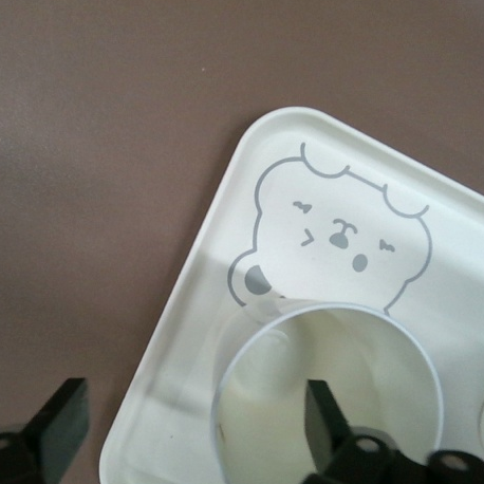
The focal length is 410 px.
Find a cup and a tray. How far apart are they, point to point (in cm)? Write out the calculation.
Cup: pixel (278, 343), depth ≈ 20.5 cm
Tray: pixel (326, 215), depth ≈ 21.0 cm
Offset in the image plane ≈ 7.0 cm
Depth offset = 21.0 − 20.5 = 0.5 cm
Total distance = √(offset in the image plane² + depth offset²) = √(7.0² + 0.5²) = 7.0 cm
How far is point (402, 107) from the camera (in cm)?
21.9
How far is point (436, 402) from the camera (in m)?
0.18
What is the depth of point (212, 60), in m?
0.21
